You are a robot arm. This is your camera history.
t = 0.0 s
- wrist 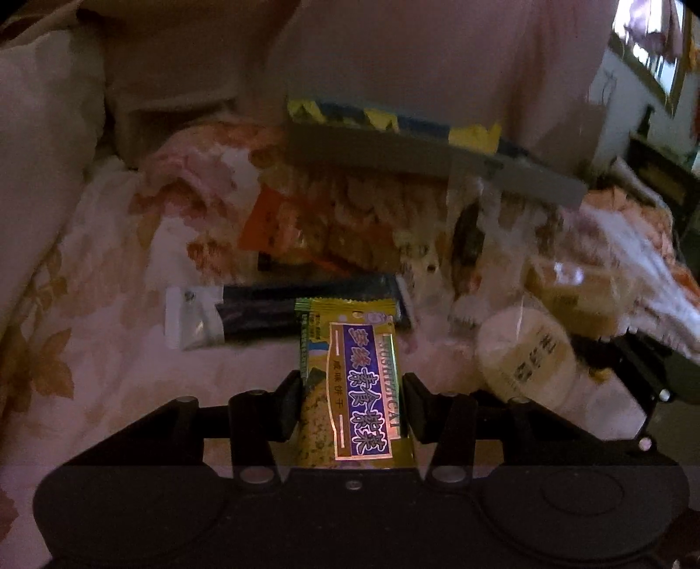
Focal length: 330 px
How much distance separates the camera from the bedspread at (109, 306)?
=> 178mm
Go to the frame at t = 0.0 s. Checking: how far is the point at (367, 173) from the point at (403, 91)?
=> 309mm
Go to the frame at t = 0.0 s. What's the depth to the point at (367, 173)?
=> 276mm
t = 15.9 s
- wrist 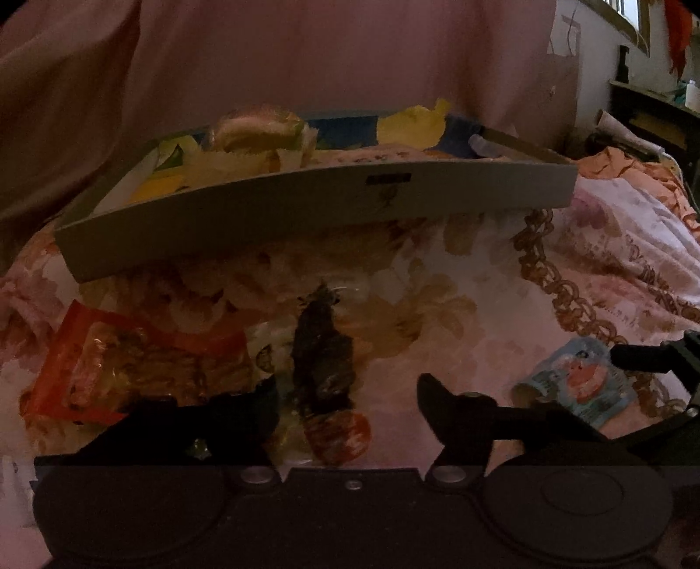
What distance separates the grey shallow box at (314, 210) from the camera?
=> 149mm
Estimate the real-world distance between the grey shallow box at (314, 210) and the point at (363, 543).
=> 135mm
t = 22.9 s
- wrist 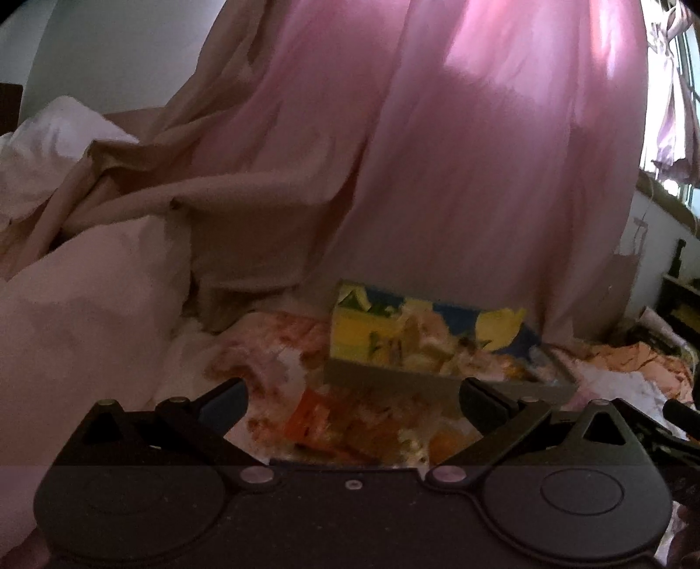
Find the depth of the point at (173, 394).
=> 316mm
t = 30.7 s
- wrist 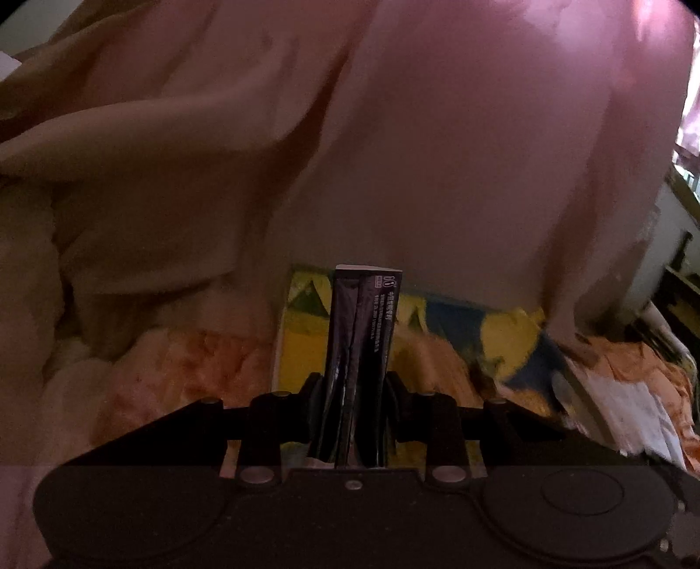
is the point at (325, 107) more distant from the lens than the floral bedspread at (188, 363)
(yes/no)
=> Yes
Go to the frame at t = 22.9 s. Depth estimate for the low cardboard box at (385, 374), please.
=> 329mm
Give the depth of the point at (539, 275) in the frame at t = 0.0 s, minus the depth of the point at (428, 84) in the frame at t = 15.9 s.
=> -211mm
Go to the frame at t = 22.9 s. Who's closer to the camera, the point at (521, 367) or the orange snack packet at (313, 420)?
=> The orange snack packet at (313, 420)
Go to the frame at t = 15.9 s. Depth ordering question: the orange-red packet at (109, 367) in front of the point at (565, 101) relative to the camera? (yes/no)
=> Yes
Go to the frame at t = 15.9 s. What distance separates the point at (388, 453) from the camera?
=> 139mm
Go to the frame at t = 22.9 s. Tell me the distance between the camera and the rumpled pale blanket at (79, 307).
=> 183mm
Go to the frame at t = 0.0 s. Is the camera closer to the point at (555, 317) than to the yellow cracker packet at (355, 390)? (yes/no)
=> No
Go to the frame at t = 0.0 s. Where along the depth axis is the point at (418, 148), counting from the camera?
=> 232mm
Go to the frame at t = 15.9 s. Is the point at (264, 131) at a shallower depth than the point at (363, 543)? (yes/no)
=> No
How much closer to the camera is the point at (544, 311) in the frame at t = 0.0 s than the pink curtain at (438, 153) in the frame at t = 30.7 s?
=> 207mm
